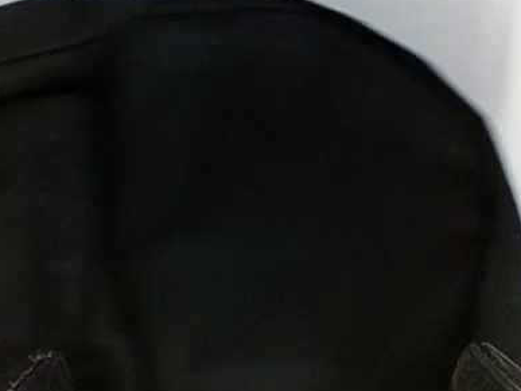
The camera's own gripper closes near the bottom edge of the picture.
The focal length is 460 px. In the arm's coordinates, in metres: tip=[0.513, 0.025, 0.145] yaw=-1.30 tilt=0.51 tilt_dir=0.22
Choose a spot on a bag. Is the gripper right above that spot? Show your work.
Bag: pixel (251, 223)
Spot straight below the gripper: (264, 258)
Error right in the image ≈ -0.006 m
Error up in the image ≈ 0.018 m
Image right, in the arm's axes = (cos(yaw), sin(yaw)) = (cos(-1.30), sin(-1.30)) = (0.267, -0.964)
Image up, in the arm's axes = (-sin(yaw), cos(yaw)) = (0.964, 0.267)
Move = error right × image right + error up × image up = -0.006 × (0.267, -0.964) + 0.018 × (0.964, 0.267) = (0.016, 0.011) m
Target = tip + move = (0.513, 0.025) + (0.016, 0.011) = (0.529, 0.036) m
Distance to move = √(0.016² + 0.011²) = 0.019 m
Lined up (within 0.02 m)? 0.019 < 0.02, so yes
